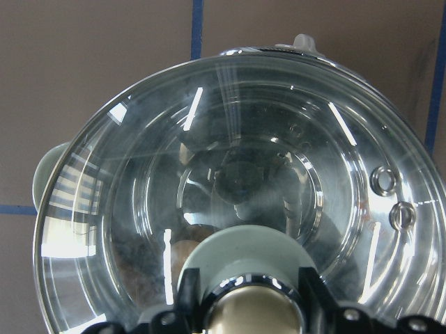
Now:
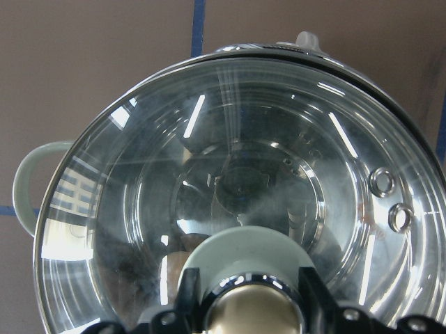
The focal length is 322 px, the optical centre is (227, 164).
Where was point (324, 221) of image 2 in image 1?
[322, 209]
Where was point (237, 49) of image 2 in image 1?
[238, 53]
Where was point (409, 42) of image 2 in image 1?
[398, 40]
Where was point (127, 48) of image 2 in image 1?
[130, 50]
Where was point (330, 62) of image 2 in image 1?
[326, 62]
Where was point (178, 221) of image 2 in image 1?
[183, 213]
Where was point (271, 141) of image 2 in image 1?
[271, 137]
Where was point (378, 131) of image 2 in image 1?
[370, 124]
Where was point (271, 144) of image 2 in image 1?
[271, 139]
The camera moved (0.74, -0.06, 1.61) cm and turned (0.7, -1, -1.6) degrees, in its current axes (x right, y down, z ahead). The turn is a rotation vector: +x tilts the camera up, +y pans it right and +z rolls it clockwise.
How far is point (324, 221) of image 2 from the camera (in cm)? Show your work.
In image 1: (322, 209)
Lens distortion: small
Without the rotation = (322, 209) rotated by (-0.7, 1, 1.6) degrees = (327, 216)
Shift in y = 216 - 221 = -5 px, too small to triangulate
Depth ≈ 27.3 cm
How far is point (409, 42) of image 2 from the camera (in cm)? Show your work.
In image 1: (398, 40)
Lens distortion: small
Without the rotation = (398, 40) rotated by (-0.7, 1, 1.6) degrees = (408, 48)
Shift in y = 48 - 42 = 6 px, too small to triangulate
Depth ≈ 29.5 cm
